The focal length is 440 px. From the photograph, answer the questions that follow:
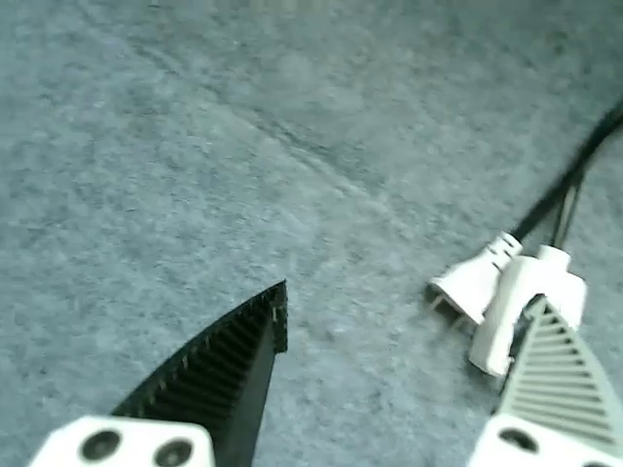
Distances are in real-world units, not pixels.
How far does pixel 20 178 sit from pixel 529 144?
20.8cm

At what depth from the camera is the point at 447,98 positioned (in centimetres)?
18.2

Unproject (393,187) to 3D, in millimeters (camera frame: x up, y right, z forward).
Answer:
(19, 34, 181)

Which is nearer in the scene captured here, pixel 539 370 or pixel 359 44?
pixel 539 370

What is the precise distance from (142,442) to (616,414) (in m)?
0.09

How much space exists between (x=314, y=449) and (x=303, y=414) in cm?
1.5

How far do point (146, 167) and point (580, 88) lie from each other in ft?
0.61

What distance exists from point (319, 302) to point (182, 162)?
0.266ft

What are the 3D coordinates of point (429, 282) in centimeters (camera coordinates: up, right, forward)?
(-2.0, 4.9, 18.1)

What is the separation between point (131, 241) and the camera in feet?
0.60

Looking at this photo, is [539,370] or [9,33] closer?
[539,370]

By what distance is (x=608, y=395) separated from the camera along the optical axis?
87 mm

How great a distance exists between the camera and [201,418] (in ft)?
0.27

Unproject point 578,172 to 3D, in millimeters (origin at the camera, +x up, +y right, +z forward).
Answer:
(25, 112, 185)

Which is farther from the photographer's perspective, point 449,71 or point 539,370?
point 449,71

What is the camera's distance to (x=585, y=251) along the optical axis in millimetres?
185

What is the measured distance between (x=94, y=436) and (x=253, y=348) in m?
0.04

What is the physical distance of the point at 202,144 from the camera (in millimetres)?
183

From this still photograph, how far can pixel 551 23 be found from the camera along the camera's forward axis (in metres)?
0.18

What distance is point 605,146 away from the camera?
186 millimetres

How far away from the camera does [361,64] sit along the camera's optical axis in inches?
7.13
